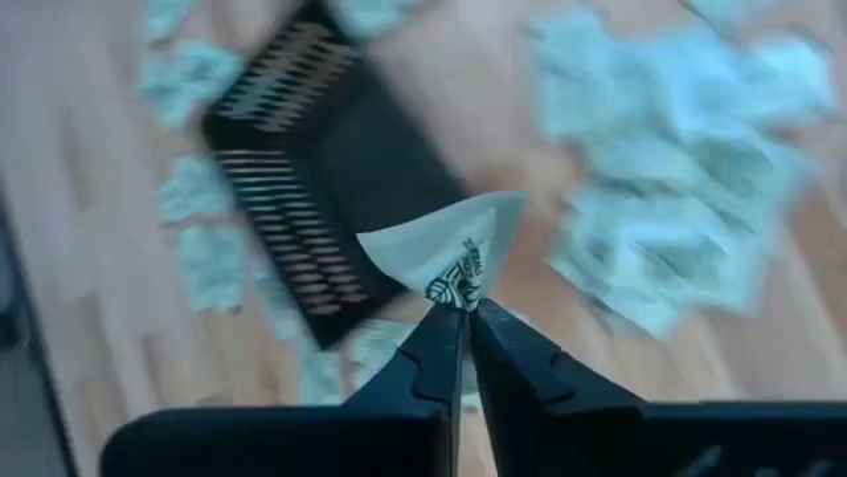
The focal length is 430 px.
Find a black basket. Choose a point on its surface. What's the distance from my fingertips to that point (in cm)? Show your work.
Where the fingertips would meet: at (472, 313), depth ≈ 10.9 cm
Black basket: at (336, 172), depth ≈ 27.4 cm
Forward = object depth - fingertip depth = 27.4 - 10.9 = 16.5 cm
Right of the fingertips ≈ -7.0 cm
Down from the fingertips ≈ -6.1 cm
Total distance = √(forward² + right² + down²) = √(16.5² + (-7.0)² + (-6.1)²) = 18.9 cm
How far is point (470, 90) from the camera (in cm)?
24.0
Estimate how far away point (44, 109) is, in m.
0.40
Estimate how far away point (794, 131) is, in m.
0.18
